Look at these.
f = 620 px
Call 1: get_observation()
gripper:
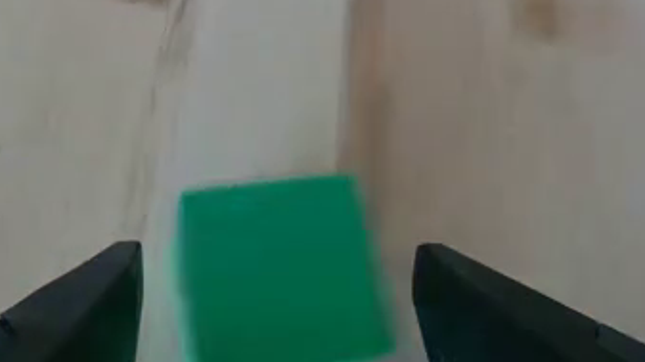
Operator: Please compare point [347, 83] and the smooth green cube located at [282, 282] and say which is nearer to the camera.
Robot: Between point [347, 83] and the smooth green cube located at [282, 282], the one more in the foreground is the smooth green cube located at [282, 282].
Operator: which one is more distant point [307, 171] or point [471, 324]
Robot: Seen from the camera, of point [307, 171] and point [471, 324] the further one is point [307, 171].
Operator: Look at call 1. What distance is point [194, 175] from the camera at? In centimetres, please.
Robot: The estimated depth of point [194, 175] from the camera is 13.4 centimetres.
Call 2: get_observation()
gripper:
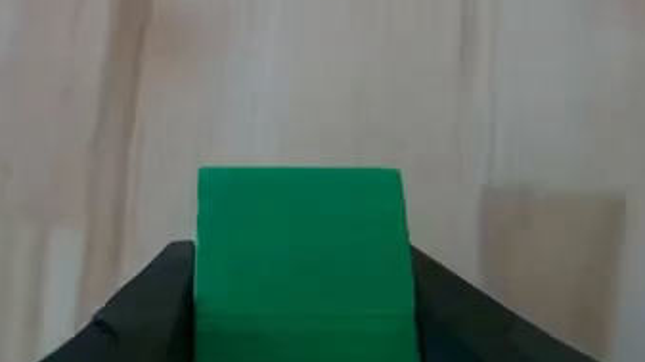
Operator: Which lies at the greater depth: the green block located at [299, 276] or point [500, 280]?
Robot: Of the two, the green block located at [299, 276] and point [500, 280], the farther is point [500, 280].
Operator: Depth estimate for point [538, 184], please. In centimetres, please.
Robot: Along the camera's viewing axis, point [538, 184] is 14.7 centimetres out.
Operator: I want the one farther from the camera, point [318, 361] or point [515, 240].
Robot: Between point [318, 361] and point [515, 240], the one lying at greater depth is point [515, 240].
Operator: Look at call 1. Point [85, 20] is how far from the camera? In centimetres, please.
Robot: The camera is separated from point [85, 20] by 14.2 centimetres.
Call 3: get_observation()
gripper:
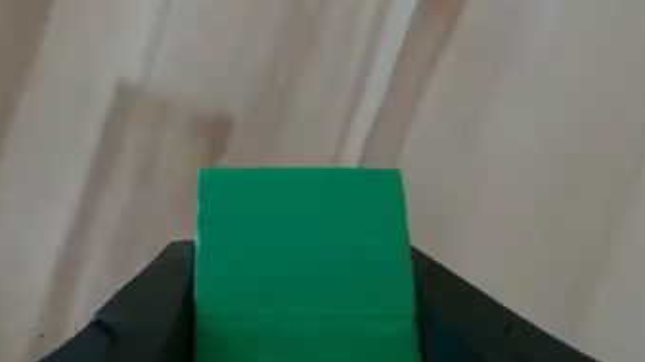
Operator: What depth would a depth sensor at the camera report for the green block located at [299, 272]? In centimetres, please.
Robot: From the lens, the green block located at [299, 272] is about 8.2 centimetres away.
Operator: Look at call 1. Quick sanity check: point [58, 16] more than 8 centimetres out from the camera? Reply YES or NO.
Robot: YES
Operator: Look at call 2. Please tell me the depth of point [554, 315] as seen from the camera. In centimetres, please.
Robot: The estimated depth of point [554, 315] from the camera is 14.5 centimetres.
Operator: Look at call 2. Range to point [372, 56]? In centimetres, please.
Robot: Measured from the camera, point [372, 56] is 15.1 centimetres away.
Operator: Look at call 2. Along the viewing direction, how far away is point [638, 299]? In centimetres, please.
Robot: The estimated depth of point [638, 299] from the camera is 14.5 centimetres.
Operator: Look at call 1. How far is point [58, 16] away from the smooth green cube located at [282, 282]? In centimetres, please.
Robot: A string stretched from point [58, 16] to the smooth green cube located at [282, 282] would measure 8.9 centimetres.
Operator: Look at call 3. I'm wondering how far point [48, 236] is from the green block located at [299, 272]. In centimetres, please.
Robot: Between the green block located at [299, 272] and point [48, 236], the distance is 15.9 centimetres.
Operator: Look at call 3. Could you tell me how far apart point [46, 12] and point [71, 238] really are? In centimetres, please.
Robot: The estimated distance from point [71, 238] to point [46, 12] is 8.1 centimetres.
